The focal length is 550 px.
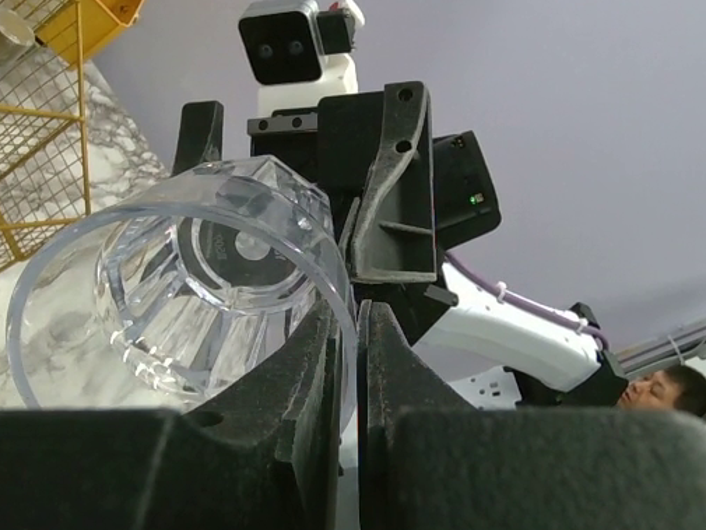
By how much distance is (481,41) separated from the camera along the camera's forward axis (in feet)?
2.259

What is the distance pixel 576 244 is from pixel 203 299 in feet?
2.265

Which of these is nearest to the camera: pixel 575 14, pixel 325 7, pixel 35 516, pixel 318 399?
pixel 35 516

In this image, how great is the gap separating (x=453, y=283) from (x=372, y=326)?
12.90 inches

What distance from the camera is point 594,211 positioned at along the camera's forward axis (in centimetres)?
74.5

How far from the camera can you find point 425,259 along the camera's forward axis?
269 mm

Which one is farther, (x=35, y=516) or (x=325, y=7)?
(x=325, y=7)

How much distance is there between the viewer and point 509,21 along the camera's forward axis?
0.673m

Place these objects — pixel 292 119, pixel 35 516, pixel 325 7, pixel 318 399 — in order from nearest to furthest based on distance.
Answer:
pixel 35 516 → pixel 318 399 → pixel 292 119 → pixel 325 7

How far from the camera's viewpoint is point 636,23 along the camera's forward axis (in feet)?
2.119

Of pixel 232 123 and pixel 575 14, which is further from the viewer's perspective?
pixel 232 123

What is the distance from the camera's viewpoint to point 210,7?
0.733 m

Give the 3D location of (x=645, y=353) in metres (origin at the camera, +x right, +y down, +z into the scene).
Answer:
(0.436, 0.131, 0.799)

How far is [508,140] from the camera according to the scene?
0.730 m

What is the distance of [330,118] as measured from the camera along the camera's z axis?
288 mm

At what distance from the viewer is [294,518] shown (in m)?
0.065

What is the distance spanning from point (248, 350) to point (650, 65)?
2.267 feet

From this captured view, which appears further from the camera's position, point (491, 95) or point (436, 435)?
point (491, 95)

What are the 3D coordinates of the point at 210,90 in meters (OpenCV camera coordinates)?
(-0.202, -0.248, 0.776)

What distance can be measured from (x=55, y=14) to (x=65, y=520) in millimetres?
544

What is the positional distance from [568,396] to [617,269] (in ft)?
1.108

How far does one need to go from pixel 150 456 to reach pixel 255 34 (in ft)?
0.994

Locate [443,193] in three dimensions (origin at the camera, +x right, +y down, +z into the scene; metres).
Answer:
(0.058, -0.046, 0.347)
